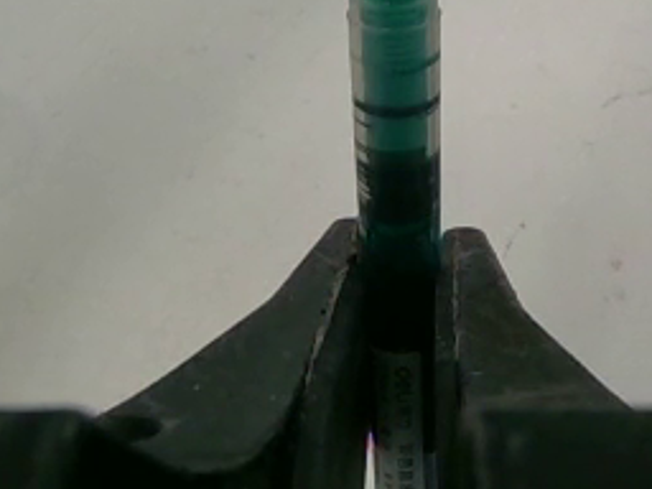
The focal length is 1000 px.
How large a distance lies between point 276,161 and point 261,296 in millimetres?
71

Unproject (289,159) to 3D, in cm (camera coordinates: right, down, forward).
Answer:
(-1.7, -4.0, 47.3)

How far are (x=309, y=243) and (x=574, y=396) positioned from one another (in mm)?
370

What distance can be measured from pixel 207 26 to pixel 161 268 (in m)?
0.140

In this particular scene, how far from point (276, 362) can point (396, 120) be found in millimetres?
31

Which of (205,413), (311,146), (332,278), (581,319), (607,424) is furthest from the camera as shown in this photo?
(311,146)

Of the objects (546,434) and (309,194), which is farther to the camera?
(309,194)

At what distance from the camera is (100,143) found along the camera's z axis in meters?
0.464

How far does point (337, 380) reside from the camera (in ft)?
0.330

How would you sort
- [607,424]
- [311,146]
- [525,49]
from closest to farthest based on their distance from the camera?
[607,424] < [311,146] < [525,49]

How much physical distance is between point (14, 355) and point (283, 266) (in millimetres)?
113

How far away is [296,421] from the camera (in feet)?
0.267

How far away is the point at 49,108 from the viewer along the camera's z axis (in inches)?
18.51

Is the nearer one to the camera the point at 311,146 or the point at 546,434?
the point at 546,434

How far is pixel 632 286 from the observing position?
0.463m

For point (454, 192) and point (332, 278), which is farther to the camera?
point (454, 192)

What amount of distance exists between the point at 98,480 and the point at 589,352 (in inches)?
16.50

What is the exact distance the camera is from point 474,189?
479 mm

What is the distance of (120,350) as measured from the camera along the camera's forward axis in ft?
1.363

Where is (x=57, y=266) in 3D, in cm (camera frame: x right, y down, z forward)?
(-10.9, 0.8, 43.0)

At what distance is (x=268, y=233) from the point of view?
452 millimetres

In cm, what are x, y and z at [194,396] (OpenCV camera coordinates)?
(-1.1, 1.2, 8.7)

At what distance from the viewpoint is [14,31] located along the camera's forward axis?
48.9cm
